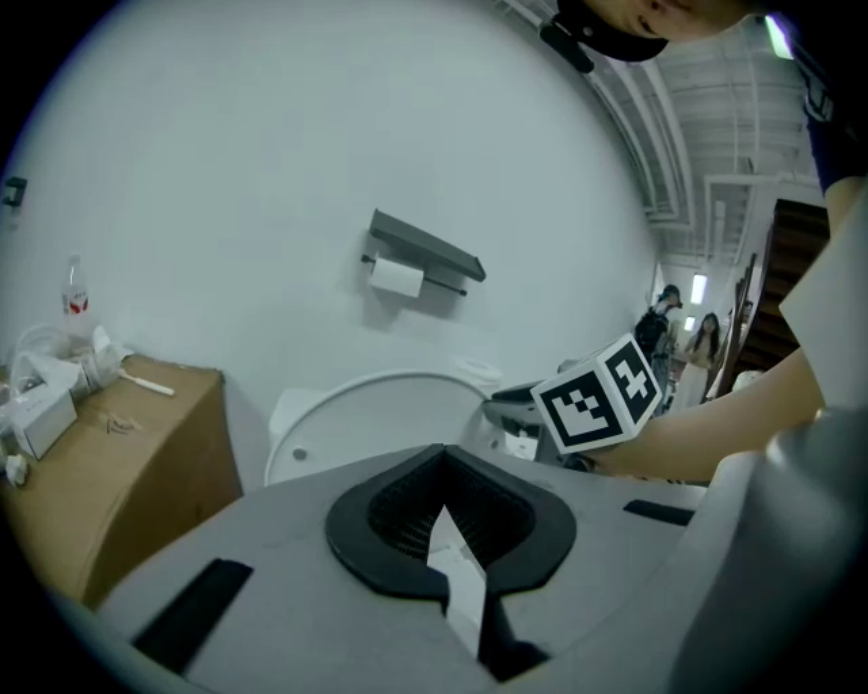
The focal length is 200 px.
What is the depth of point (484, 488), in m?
0.07
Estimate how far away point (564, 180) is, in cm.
61.6
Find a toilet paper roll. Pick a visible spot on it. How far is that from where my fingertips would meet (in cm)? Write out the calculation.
Where the fingertips would meet: at (452, 440), depth ≈ 11.0 cm
Toilet paper roll: at (402, 278), depth ≈ 40.8 cm
Ahead = object depth − fingertip depth = 40.8 − 11.0 = 29.8 cm
Right of the fingertips ≈ -8.4 cm
Down from the fingertips ≈ -19.3 cm
Straight-line distance = √(ahead² + right² + down²) = √(29.8² + (-8.4)² + (-19.3)²) = 36.5 cm
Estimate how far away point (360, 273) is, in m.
0.43
